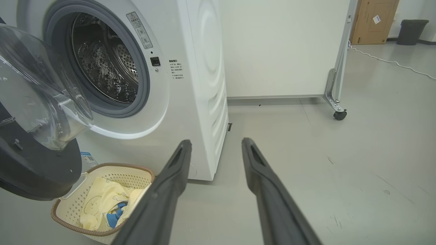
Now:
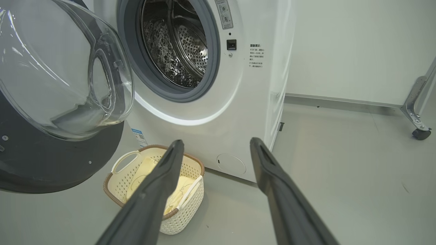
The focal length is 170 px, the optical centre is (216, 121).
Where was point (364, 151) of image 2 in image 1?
[297, 137]
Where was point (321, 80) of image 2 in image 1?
[258, 82]
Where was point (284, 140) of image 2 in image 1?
[233, 138]
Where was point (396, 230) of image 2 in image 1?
[324, 196]
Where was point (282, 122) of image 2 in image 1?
[230, 123]
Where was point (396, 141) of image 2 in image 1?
[322, 124]
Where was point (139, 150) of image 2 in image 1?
[88, 171]
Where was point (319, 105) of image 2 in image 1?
[261, 103]
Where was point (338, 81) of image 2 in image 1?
[271, 81]
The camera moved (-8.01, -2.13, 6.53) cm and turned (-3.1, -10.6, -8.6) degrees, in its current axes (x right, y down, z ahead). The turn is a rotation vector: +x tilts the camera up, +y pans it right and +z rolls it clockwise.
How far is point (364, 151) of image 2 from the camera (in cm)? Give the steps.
Match in image 1: (297, 137)
Lens distortion: too large to triangulate
Estimated depth ≈ 68.7 cm
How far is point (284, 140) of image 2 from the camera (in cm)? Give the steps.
Match in image 1: (233, 138)
Lens distortion: small
With the camera's turn undone = (233, 138) rotated by (3.1, 10.6, 8.6) degrees = (263, 134)
Parallax in x = 263 - 284 = -21 px
Pixels from centre = 263 - 216 = 47 px
Depth = (focal length · move right - pixels from centre · move ahead) / parallax = (170 · (-8.01) - 47 · 6.53) / (-21) = (-1361.7 - 306.91) / (-21) = -1668.61 / (-21) = 79.5 cm
